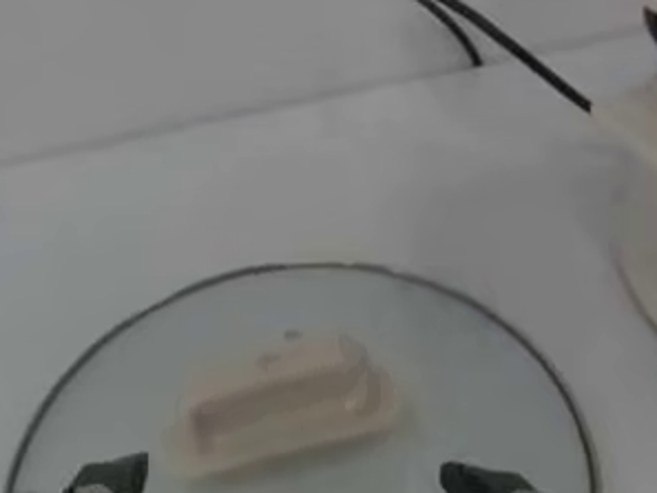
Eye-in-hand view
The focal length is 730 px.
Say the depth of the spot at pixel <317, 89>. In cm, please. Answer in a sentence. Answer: In camera coordinates, the spot at pixel <317, 89> has a depth of 63 centimetres.
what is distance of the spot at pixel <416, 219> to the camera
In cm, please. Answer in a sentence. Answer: The camera sees the spot at pixel <416, 219> at a depth of 49 centimetres.
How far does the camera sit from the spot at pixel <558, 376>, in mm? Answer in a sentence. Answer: The distance from the camera to the spot at pixel <558, 376> is 368 millimetres.
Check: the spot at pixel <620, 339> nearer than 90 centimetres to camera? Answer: yep
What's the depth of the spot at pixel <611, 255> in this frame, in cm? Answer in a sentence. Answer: Along the camera's viewing axis, the spot at pixel <611, 255> is 44 centimetres out.
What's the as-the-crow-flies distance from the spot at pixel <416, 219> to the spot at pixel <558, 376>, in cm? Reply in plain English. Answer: Straight-line distance, the spot at pixel <416, 219> to the spot at pixel <558, 376>: 15 centimetres.
